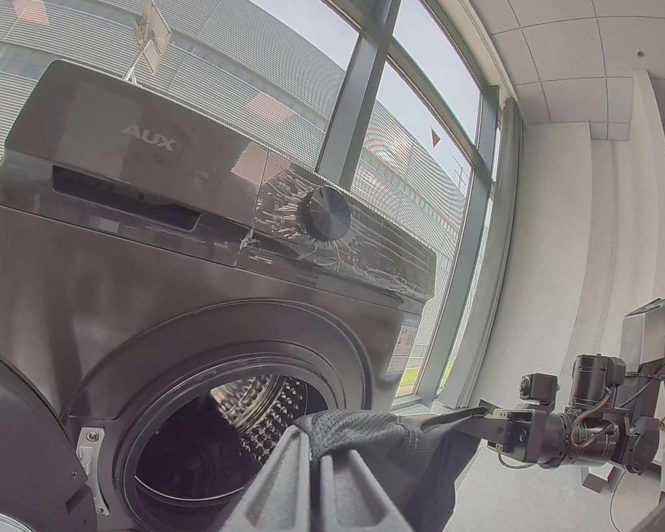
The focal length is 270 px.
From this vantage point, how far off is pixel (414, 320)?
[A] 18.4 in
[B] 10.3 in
[A]
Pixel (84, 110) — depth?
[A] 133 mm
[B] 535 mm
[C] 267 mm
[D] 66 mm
[A]
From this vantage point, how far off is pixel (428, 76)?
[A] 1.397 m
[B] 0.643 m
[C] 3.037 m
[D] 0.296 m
[A]
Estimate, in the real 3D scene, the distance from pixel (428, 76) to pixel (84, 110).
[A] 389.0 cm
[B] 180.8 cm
[B]
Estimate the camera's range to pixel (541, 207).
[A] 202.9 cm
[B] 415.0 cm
[A]
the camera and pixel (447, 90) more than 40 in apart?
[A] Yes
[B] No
[A]
